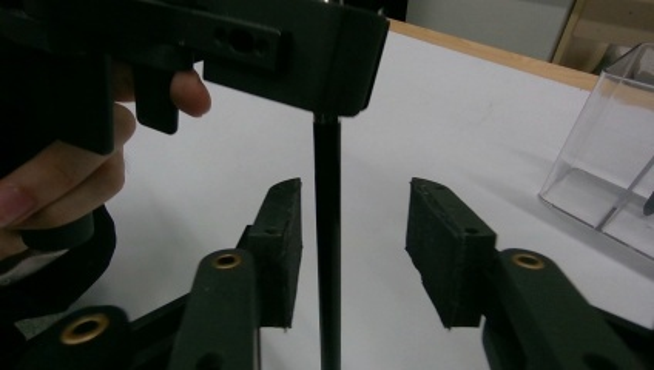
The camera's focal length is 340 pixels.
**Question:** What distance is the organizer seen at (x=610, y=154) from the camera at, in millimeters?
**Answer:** 200 millimeters

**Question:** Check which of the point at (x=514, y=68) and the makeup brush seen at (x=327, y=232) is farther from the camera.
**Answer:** the point at (x=514, y=68)

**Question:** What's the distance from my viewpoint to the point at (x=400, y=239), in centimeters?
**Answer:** 23.4 centimeters

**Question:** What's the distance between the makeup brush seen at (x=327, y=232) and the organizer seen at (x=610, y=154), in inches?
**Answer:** 8.2 inches

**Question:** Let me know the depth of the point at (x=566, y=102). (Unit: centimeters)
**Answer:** 35.0 centimeters

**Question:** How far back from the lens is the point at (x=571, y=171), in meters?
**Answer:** 0.224 meters

